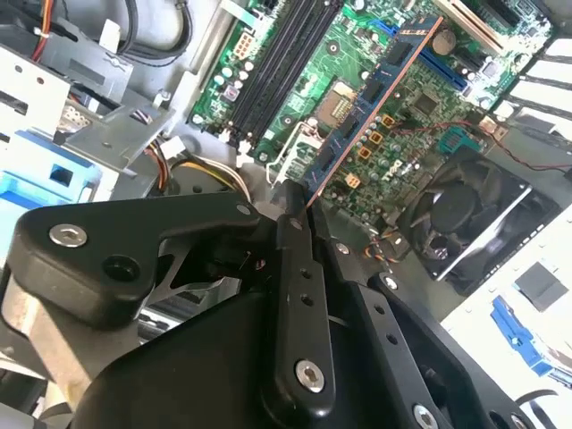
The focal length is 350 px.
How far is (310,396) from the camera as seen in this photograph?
0.06m

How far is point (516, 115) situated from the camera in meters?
0.31

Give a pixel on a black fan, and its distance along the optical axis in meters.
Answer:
(469, 224), 0.258 meters

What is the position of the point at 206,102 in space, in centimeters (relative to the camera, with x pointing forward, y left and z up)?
(32.4, 7.3, 10.3)

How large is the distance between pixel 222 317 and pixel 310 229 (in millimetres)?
61

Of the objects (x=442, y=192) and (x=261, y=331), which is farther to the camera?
(x=442, y=192)

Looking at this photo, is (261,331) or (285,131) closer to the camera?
(261,331)

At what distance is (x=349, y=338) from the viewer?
0.275ft

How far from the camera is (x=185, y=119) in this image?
0.34m

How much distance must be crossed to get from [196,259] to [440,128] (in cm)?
31.9

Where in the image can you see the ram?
[375, 107]

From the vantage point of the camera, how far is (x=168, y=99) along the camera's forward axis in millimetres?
327

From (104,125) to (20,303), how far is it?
19.8 cm

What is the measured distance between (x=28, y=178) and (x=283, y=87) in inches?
8.25

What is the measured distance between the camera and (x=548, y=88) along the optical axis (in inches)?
11.69

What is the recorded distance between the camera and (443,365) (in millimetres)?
87

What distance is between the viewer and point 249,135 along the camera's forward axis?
0.33 m

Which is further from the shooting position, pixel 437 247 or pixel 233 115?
pixel 233 115

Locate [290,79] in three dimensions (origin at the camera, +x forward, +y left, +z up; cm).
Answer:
(31.3, -0.4, 12.0)
